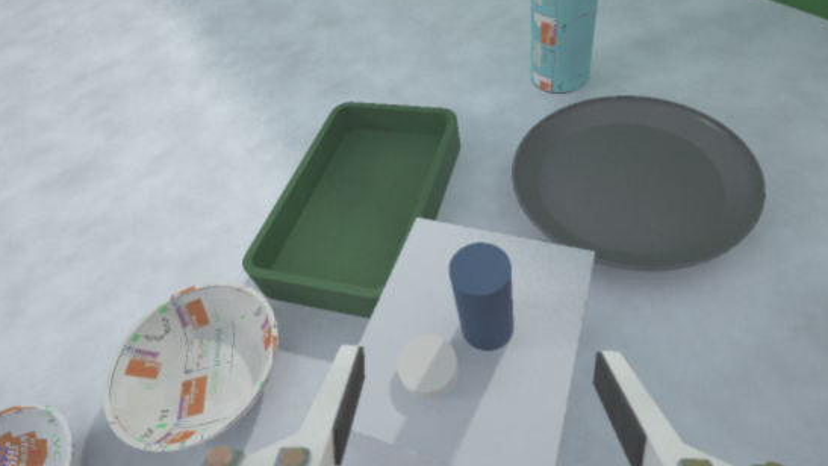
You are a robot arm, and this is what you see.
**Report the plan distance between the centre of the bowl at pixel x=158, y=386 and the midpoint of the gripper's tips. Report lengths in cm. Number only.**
18.8

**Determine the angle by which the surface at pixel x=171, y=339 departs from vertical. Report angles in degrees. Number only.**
41

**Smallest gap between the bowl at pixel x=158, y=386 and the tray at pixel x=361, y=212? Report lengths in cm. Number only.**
0.8

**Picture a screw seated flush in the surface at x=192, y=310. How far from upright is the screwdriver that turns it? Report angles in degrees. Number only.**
56

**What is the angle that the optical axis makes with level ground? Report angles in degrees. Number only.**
52

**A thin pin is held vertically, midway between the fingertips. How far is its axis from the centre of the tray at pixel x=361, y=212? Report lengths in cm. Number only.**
21.2

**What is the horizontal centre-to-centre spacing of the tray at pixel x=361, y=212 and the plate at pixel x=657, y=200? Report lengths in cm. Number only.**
19.8

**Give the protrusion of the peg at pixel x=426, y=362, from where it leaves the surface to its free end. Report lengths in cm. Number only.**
0.8

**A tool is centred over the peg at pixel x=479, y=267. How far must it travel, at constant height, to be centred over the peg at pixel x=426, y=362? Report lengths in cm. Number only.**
3.5

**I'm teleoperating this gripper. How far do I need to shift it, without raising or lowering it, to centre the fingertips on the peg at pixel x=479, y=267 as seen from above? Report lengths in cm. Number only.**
5.4

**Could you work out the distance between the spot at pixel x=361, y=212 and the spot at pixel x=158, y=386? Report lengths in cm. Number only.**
17.6

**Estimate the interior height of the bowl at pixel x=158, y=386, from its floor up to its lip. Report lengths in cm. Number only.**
2.7

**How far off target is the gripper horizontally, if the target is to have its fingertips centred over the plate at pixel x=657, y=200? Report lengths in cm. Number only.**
22.3

